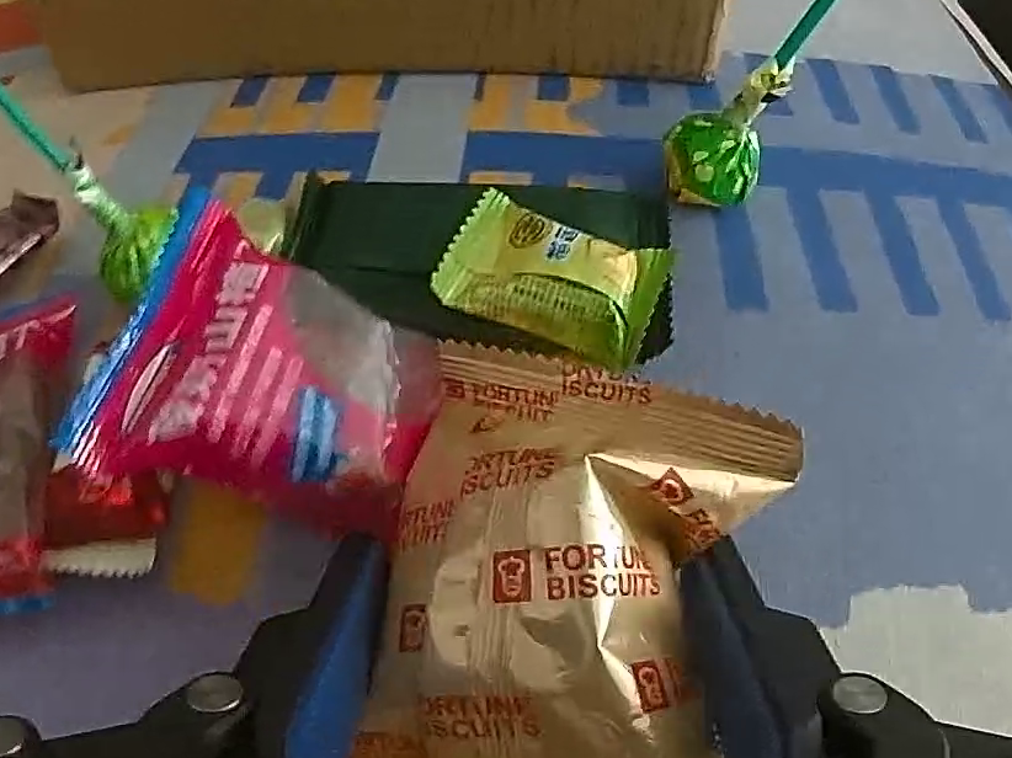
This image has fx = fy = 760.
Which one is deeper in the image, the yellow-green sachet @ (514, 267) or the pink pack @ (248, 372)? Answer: The more distant is the yellow-green sachet.
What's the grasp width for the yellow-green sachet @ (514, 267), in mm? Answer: Probably around 23 mm.
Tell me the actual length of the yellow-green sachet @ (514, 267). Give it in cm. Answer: Looks like 4.2 cm.
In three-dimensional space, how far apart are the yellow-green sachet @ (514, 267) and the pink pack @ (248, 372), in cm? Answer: They're about 5.6 cm apart.
